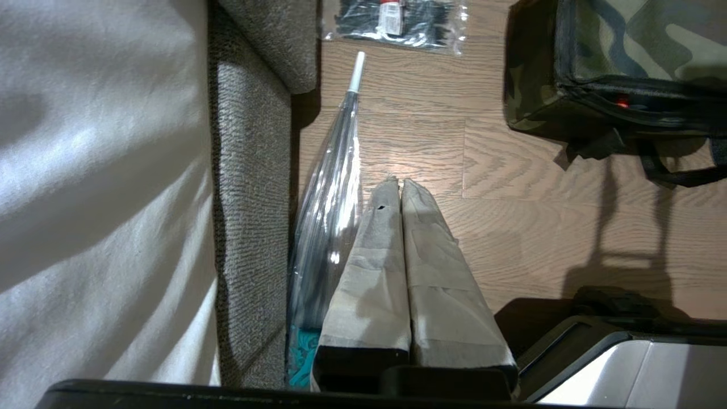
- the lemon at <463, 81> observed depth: No lemon in this image
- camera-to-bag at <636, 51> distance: 438 millimeters
